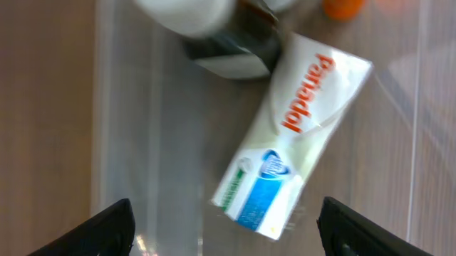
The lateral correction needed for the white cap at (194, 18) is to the left.
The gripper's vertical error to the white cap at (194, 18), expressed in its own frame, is 7.1 cm up.
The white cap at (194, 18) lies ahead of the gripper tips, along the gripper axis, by 1.8 cm.
